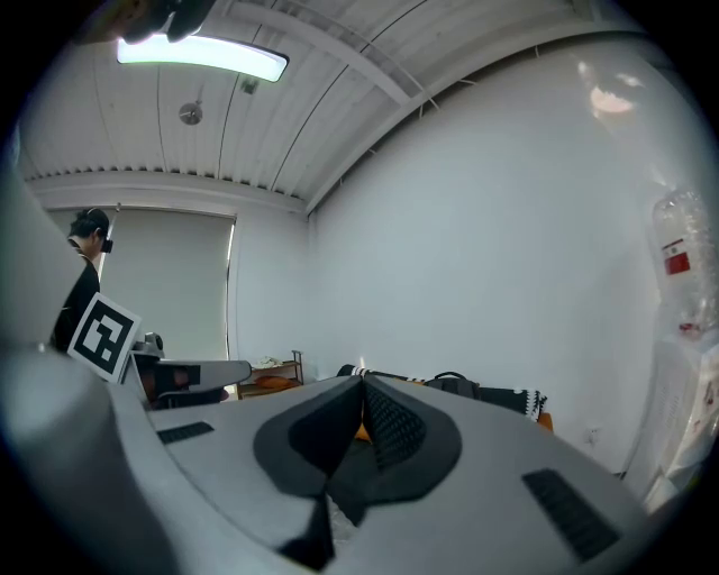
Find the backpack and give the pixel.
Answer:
[460,386]

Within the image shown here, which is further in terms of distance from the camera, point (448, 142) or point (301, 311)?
point (301, 311)

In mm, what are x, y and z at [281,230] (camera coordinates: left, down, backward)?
(1102, -782, -2149)

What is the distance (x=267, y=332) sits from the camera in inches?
70.89

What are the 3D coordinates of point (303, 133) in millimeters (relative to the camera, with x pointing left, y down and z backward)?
(585, -1575, -1323)

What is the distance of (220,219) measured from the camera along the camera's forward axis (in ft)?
5.71

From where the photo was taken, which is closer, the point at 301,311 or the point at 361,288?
the point at 361,288

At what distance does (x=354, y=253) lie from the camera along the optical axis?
1.67 metres

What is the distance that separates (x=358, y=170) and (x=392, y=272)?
132.4 centimetres

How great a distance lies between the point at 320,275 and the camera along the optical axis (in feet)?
7.05

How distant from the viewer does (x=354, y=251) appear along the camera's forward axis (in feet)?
5.47

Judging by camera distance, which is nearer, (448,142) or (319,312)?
(448,142)

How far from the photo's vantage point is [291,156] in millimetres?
1585

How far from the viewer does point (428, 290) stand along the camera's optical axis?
1063 mm

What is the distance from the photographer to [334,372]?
181.3 cm

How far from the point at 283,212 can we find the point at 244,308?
4.689 ft

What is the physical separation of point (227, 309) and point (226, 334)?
0.29 m

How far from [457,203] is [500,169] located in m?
0.35
